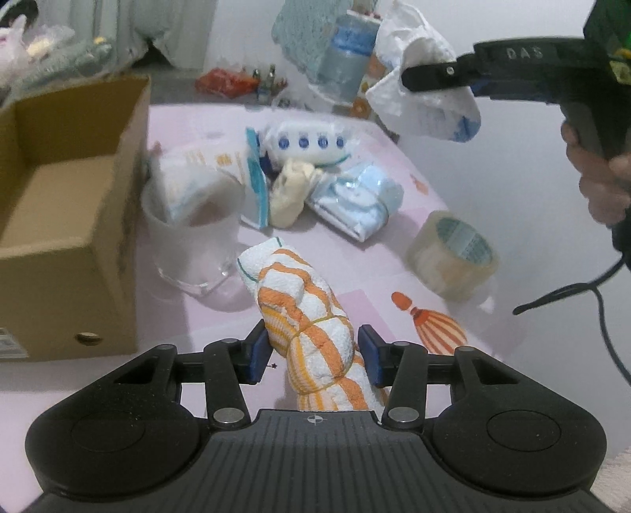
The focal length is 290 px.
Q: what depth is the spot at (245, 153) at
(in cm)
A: around 30.3 cm
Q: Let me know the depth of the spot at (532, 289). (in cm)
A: around 65.7 cm
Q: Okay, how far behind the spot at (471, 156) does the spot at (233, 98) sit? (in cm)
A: around 105.2 cm
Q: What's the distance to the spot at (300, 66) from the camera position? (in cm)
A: around 173.3 cm
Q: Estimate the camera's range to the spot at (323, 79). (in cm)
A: around 114.7 cm
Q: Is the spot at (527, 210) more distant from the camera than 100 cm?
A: no
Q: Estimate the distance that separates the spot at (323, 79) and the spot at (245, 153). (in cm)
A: around 110.0 cm
